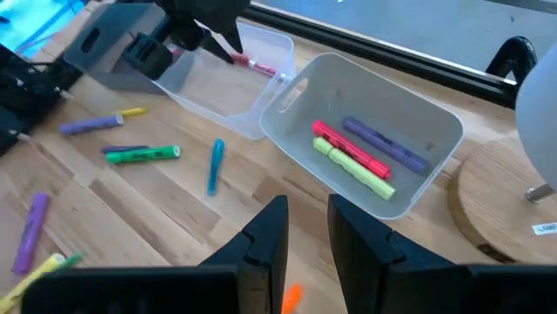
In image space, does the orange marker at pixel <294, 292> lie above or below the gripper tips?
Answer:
below
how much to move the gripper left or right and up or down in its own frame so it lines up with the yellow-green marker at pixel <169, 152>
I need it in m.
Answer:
left: 0.184 m; down: 0.088 m
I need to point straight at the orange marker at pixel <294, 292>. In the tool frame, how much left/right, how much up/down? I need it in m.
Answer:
right: 0.003 m; down: 0.202 m
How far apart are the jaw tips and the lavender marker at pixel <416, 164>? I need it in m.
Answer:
around 0.274 m
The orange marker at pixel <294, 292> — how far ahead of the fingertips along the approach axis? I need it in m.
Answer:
around 0.153 m
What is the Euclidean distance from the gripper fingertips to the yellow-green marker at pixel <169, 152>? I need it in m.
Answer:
around 0.371 m
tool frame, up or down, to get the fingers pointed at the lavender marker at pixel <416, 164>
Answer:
down
